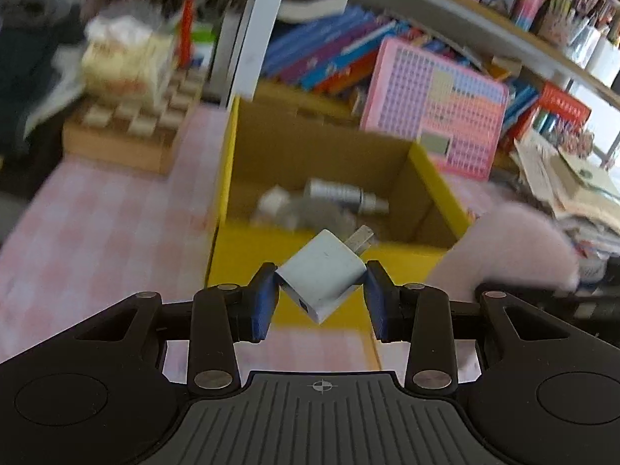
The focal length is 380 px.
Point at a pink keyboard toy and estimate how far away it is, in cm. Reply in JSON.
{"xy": [433, 115], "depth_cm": 70.0}
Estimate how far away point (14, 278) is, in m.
0.241
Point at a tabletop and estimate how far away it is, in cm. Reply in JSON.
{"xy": [88, 215], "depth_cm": 33.8}
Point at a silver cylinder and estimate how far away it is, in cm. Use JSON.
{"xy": [346, 194], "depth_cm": 48.0}
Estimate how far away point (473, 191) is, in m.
0.713
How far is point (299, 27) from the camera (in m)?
0.657
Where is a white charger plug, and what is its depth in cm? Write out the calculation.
Location: (323, 274)
Edge pixels: (309, 242), (355, 289)
Apparent span = √((355 − 309)² + (289 − 242)²) = 66 px
Real span ≈ 2.5 cm
Depth = focal length × real span / apparent span = 380 × 2.5 / 66 = 14.4 cm
